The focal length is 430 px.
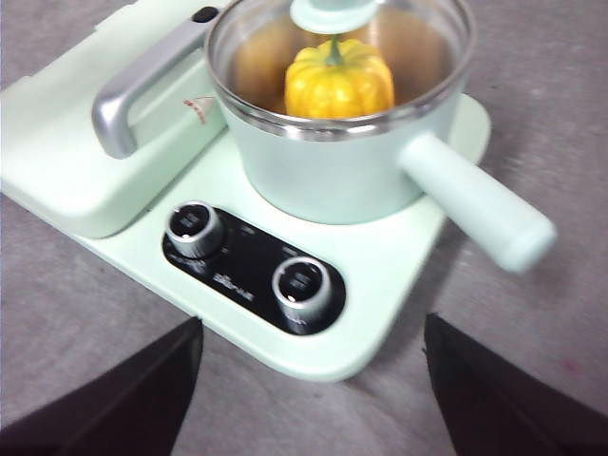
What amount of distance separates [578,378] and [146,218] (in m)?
0.303

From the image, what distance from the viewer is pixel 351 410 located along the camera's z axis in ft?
0.893

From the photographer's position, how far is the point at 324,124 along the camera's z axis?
0.216 meters

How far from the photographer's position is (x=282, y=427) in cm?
27.0

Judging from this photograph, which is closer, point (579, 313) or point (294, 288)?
point (294, 288)

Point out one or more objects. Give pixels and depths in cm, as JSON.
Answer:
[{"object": "pumpkin", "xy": [338, 78], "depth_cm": 29.1}]

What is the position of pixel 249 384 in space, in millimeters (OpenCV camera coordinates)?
(-41, 106, 287)

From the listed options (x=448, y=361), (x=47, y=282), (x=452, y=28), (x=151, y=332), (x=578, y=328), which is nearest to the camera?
(x=448, y=361)

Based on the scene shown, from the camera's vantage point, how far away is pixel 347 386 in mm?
281

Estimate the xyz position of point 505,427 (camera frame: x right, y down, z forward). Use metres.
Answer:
(0.036, 0.037, 0.079)

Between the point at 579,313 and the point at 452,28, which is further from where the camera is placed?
the point at 579,313

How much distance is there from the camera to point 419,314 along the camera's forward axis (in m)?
0.304

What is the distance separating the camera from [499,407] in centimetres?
8.1

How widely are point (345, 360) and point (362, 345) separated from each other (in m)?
0.013

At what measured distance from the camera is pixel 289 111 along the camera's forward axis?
1.031ft

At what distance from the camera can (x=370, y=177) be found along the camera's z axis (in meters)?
0.246

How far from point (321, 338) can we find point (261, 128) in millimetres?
122

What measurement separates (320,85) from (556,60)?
0.296 metres
